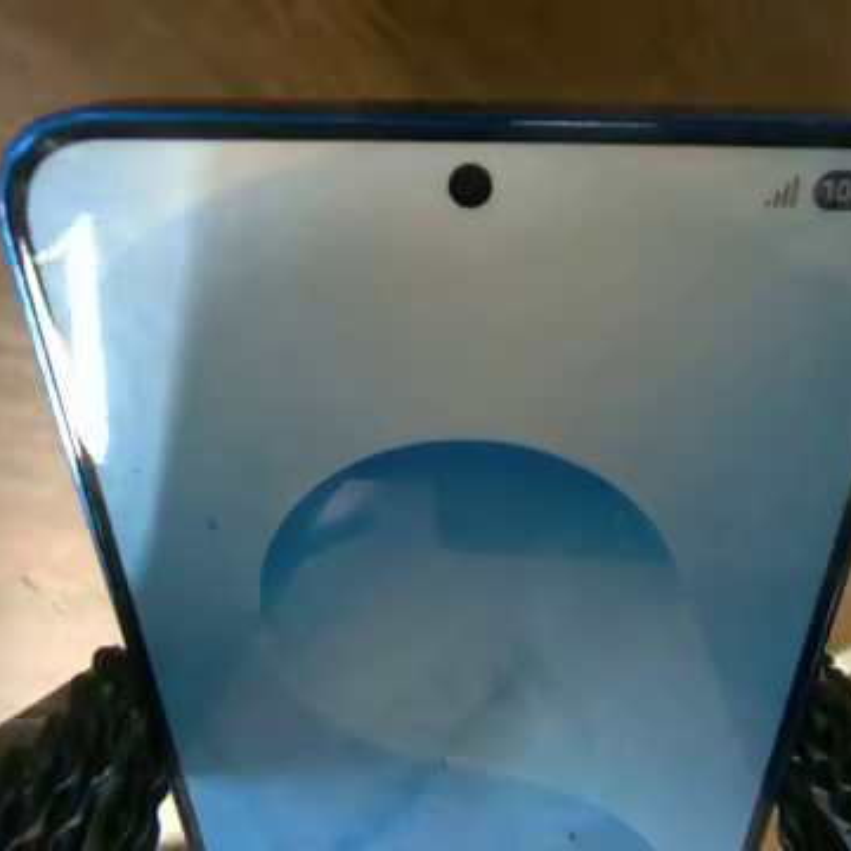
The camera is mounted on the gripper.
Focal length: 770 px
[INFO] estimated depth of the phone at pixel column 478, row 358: 66 millimeters
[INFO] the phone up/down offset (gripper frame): Up: 49 millimeters
